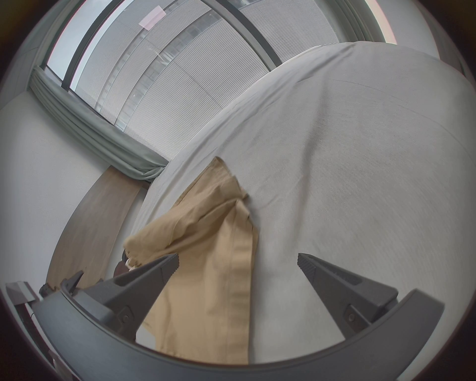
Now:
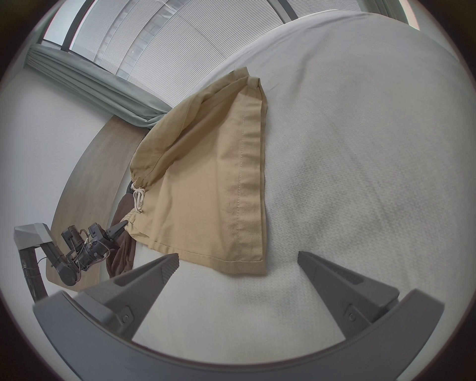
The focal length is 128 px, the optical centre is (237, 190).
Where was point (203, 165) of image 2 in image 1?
[198, 287]
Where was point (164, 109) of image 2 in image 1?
[160, 162]
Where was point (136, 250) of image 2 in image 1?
[138, 327]
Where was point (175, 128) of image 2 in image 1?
[163, 243]
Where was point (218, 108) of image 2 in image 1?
[205, 231]
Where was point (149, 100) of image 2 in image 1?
[145, 153]
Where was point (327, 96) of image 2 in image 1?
[335, 246]
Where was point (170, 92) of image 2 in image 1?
[165, 145]
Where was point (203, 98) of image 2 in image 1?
[186, 225]
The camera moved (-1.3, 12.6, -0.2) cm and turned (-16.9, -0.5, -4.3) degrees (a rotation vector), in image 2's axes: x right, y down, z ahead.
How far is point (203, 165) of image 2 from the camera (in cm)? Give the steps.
In image 1: (198, 287)
Lens distortion: too large to triangulate
Depth ≈ 19.6 cm
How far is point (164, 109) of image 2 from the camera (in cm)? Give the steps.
In image 1: (160, 162)
Lens distortion: too large to triangulate
Depth ≈ 100.2 cm
